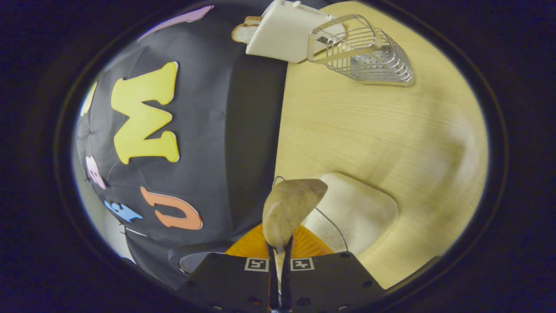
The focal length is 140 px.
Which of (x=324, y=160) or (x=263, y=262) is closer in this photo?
(x=263, y=262)

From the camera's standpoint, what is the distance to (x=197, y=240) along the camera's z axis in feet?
2.05

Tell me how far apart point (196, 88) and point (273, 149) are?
13.88 inches

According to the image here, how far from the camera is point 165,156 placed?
0.37 m

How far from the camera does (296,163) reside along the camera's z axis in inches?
15.74

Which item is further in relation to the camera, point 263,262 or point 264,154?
point 264,154

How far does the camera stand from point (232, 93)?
1.151ft

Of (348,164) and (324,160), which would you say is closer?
(348,164)

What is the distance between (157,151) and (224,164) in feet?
0.83

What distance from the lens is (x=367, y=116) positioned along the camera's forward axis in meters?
0.19

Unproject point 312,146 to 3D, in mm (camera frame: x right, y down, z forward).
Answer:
(88, -62, 330)

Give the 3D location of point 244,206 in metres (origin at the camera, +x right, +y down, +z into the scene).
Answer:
(-0.138, 0.184, 0.600)

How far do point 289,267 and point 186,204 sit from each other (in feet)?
1.92

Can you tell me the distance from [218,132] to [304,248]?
41.5cm

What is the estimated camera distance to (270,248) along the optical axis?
0.09m

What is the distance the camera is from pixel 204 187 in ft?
1.58

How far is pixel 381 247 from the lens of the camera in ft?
0.52
